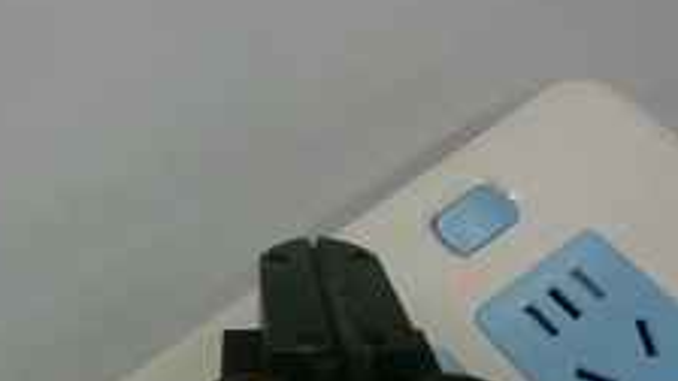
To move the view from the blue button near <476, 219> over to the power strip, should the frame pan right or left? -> right
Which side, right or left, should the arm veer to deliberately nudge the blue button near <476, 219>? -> right
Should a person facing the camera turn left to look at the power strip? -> yes
